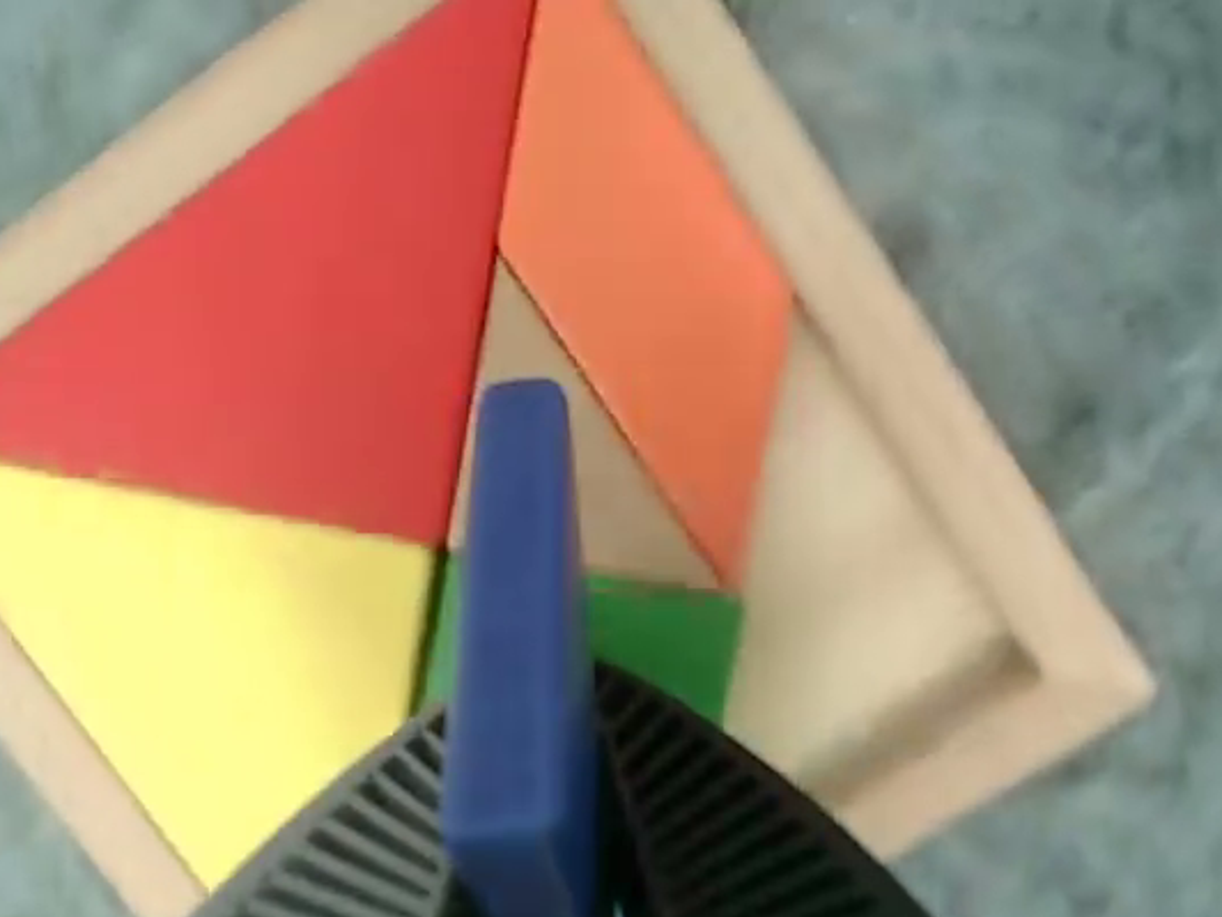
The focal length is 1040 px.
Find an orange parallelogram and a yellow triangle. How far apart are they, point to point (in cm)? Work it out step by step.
Orange parallelogram: at (651, 256), depth ≈ 11.1 cm
Yellow triangle: at (194, 623), depth ≈ 12.3 cm
Difference in the image plane ≈ 6.7 cm
Depth difference = 12.3 - 11.1 = 1.2 cm
Distance = √(difference in the image plane² + depth difference²) = √(6.7² + 1.2²) = 6.8 cm
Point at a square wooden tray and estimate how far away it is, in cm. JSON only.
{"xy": [926, 414], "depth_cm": 11.4}
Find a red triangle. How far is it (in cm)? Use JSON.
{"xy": [263, 322], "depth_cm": 11.5}
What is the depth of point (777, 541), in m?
0.121
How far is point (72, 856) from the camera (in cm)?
13.7
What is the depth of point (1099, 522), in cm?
12.4
